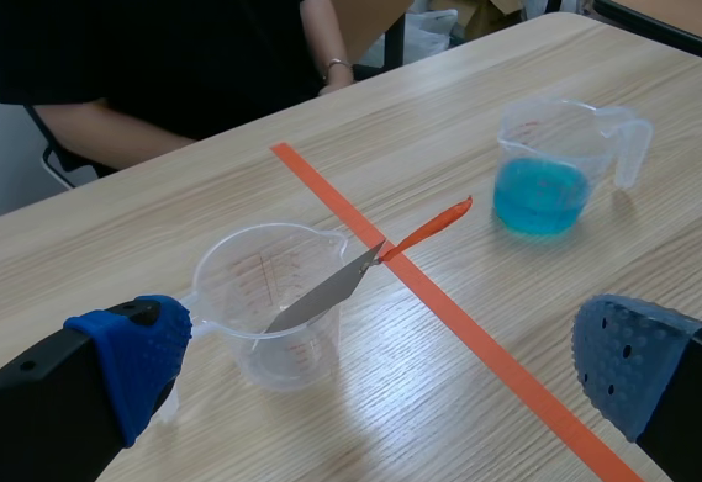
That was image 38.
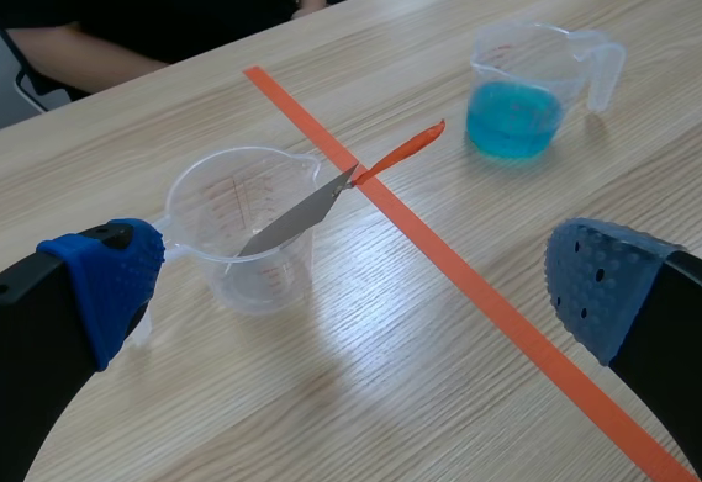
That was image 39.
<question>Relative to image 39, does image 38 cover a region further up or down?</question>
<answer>Up.</answer>
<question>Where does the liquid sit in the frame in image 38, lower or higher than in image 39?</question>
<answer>Lower.</answer>
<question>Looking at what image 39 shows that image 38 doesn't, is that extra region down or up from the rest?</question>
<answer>Down.</answer>
